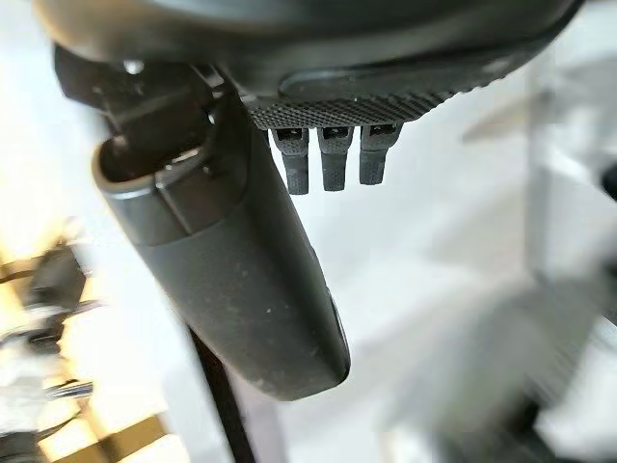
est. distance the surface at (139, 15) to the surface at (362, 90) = 1.6 in.
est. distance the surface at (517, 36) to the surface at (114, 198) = 2.9 in.
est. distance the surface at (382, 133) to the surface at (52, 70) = 8.1 in.
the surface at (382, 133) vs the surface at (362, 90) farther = The surface at (382, 133).
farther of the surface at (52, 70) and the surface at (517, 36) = The surface at (52, 70).
